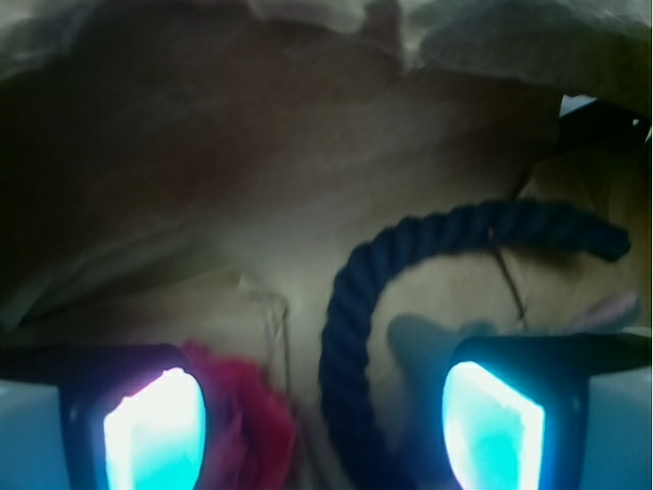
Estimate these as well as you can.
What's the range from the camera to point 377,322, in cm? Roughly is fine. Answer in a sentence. It's roughly 13 cm from the lens.
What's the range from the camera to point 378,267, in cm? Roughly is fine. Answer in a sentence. It's roughly 12 cm from the lens.
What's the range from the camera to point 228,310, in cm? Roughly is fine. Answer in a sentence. It's roughly 12 cm from the lens.
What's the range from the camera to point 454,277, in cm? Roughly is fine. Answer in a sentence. It's roughly 13 cm from the lens.
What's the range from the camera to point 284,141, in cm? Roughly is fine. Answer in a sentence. It's roughly 12 cm from the lens.
